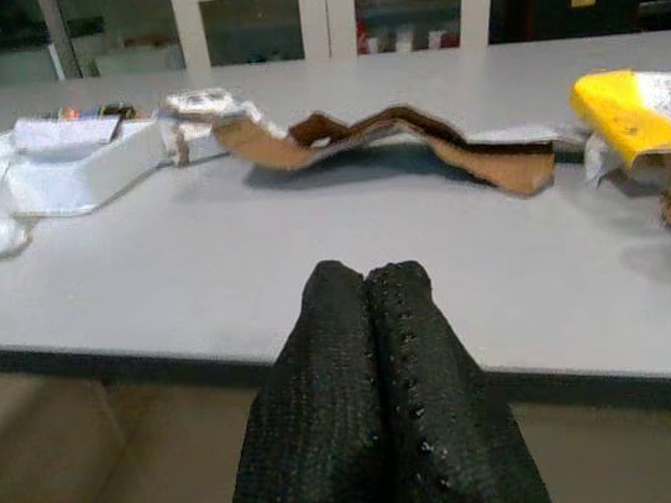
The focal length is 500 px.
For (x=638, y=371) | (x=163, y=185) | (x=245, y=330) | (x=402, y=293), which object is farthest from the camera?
(x=163, y=185)

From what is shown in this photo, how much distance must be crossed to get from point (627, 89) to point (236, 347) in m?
0.297

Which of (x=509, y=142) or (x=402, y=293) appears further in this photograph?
(x=509, y=142)

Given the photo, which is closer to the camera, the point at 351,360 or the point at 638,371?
the point at 351,360

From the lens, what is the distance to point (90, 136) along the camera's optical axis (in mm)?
406

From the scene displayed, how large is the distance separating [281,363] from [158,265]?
22.2cm

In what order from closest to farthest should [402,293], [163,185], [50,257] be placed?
[402,293] < [50,257] < [163,185]

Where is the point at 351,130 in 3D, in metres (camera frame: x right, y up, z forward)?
(0.011, 0.089, 0.365)

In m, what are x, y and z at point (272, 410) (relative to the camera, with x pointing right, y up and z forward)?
(-0.008, -0.020, 0.062)

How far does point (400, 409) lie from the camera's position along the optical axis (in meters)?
0.061

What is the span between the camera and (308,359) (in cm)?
6.6

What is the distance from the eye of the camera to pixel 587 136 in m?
0.331

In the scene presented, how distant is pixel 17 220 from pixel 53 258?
0.050 meters

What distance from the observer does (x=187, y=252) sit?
0.926ft

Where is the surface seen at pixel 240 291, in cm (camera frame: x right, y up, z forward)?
(-4.7, -1.9, 24.4)

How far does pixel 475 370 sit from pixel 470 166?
26.6 centimetres

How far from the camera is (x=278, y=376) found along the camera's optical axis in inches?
2.63

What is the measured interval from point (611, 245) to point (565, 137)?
0.107 m

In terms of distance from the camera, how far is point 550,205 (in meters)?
0.287

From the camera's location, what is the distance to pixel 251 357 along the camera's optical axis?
0.670ft

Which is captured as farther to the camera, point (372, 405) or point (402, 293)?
point (402, 293)

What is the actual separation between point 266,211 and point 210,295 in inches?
3.59

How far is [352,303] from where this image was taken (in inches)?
3.15
